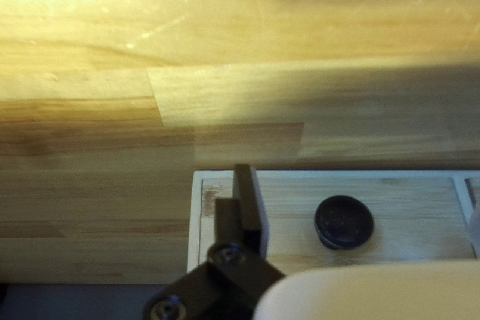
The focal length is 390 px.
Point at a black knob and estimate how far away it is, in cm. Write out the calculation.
Pixel: (344, 218)
Endpoints: (316, 229), (371, 215)
Span in the image = sqrt((371 - 316)^2 + (229 - 215)^2) = 57 px
True span: about 3.1 cm
Distance from the camera = focal length * true span / span in the image = 390 * 3.1 / 57 = 21.2 cm
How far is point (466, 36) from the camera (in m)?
0.160
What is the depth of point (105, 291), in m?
0.587
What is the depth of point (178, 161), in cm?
25.5
